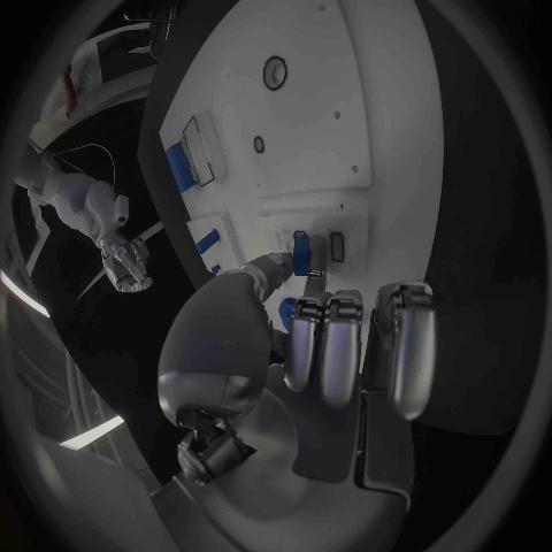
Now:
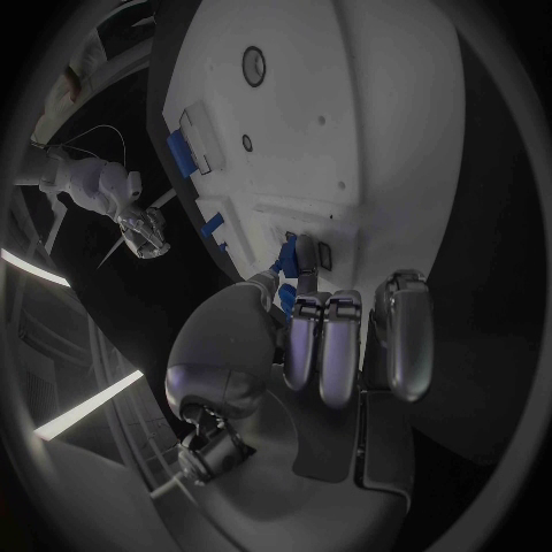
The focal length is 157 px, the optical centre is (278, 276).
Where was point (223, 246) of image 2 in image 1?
[215, 269]
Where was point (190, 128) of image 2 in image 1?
[195, 135]
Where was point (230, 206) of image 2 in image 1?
[228, 220]
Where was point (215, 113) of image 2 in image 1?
[223, 122]
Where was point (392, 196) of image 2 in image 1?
[396, 174]
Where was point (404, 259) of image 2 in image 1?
[411, 231]
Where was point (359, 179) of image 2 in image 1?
[369, 162]
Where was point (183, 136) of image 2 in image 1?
[183, 149]
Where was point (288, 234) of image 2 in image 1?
[296, 233]
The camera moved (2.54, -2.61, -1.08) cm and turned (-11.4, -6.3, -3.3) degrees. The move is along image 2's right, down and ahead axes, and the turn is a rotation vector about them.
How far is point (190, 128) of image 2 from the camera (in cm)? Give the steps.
Same point in image 1: (195, 135)
Lens distortion: too large to triangulate
Estimated depth: about 12.6 cm
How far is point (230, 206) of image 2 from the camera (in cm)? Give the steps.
Same point in image 1: (228, 220)
Lens distortion: too large to triangulate
Estimated depth: about 20.7 cm
